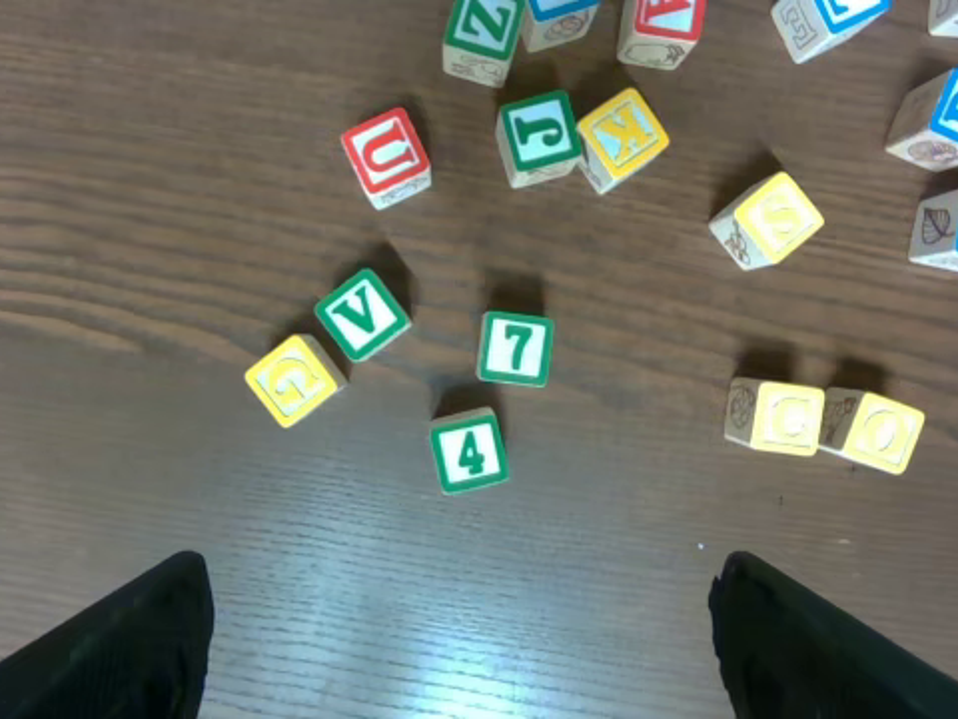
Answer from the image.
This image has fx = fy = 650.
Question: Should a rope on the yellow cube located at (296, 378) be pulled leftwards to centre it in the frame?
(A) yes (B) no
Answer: B

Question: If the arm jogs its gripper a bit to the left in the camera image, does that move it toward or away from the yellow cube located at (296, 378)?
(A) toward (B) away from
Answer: A

